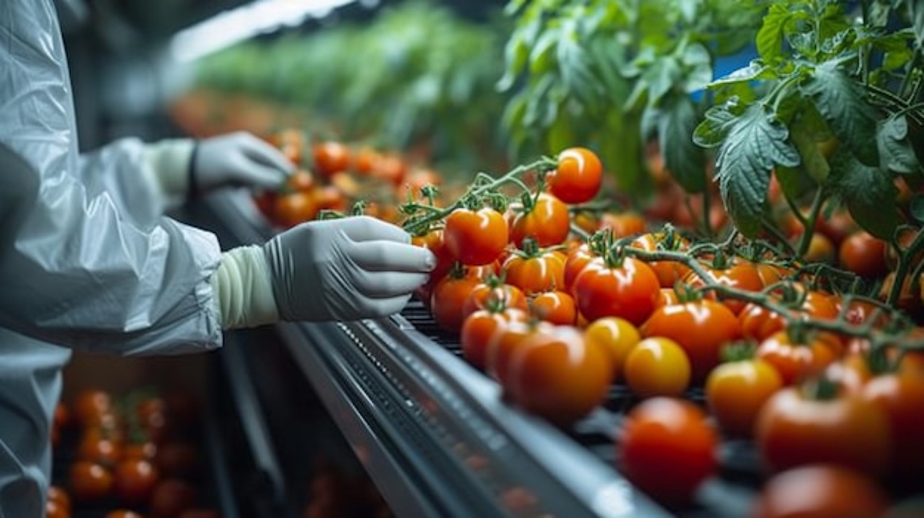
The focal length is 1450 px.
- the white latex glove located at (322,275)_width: 8.4 centimetres
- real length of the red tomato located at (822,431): 7.7 centimetres
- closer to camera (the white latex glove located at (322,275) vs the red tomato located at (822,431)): The red tomato
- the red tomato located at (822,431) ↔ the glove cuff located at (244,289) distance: 59.2 centimetres
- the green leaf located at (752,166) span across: 6.4 centimetres
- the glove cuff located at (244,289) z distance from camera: 126.8 centimetres
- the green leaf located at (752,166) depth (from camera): 114.6 centimetres
